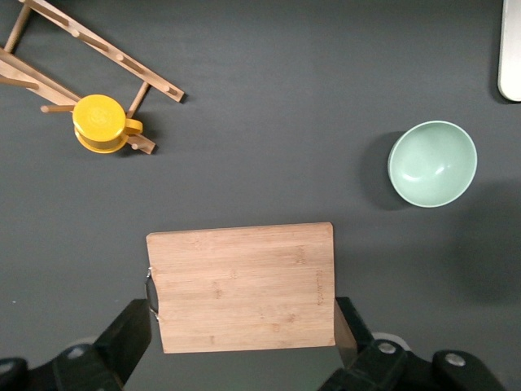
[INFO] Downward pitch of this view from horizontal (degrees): 80
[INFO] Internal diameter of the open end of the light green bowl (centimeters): 12.2
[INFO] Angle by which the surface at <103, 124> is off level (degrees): 27
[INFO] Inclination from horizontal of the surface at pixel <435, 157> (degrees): 21
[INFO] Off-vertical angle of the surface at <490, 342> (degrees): 90
